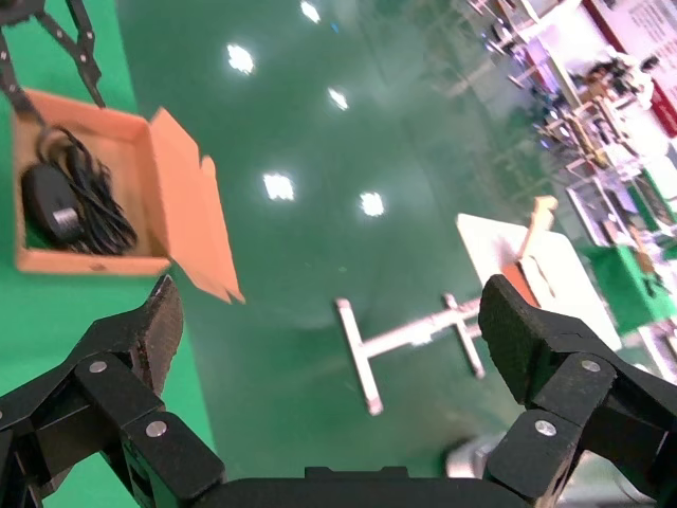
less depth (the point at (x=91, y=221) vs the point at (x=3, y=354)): The point at (x=3, y=354)
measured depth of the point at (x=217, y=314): 28 inches
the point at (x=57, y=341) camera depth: 20 inches
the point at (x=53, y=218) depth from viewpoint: 21 inches
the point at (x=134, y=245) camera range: 25 inches
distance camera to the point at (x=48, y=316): 20 inches
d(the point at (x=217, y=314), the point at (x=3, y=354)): 12 inches
